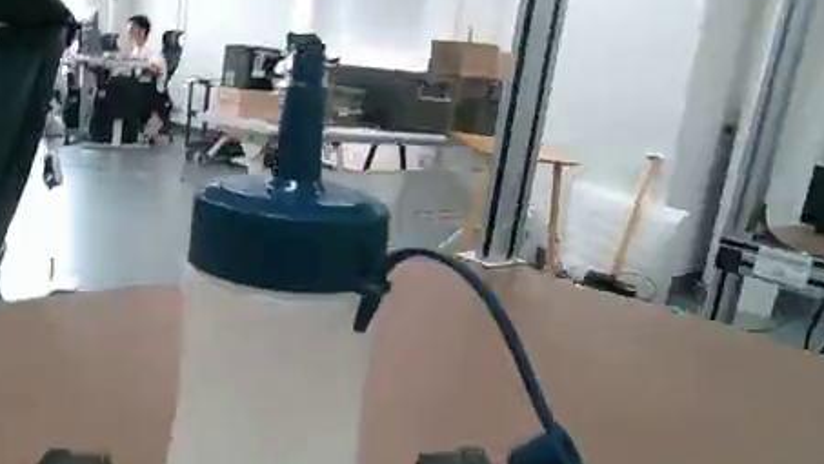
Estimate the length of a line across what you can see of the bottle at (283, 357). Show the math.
True size ≈ 5.0 cm
Opposite edges: (182, 349), (369, 365)
Apparent size = √((369 − 182)² + (365 − 349)²) = 188 px
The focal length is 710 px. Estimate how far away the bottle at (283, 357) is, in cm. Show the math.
Distance from the camera = focal length × true size / apparent size = 710 × 5.0 / 188 = 18.9 cm
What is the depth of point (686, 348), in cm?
58.8
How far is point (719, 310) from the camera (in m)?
1.229
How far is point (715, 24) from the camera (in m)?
3.195
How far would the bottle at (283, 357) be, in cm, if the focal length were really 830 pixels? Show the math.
Distance from the camera = focal length × true size / apparent size = 830 × 5.0 / 188 = 22.1 cm
